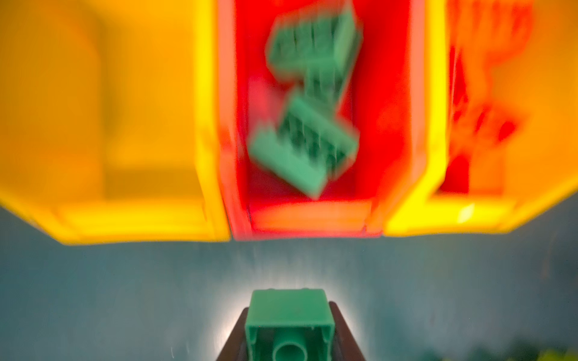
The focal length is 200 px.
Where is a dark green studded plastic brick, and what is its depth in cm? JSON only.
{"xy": [314, 43], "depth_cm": 15.0}
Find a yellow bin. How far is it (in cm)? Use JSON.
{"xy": [109, 144], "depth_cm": 17.2}
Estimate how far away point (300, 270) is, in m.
0.191
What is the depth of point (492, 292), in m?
0.212
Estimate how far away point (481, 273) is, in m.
0.210
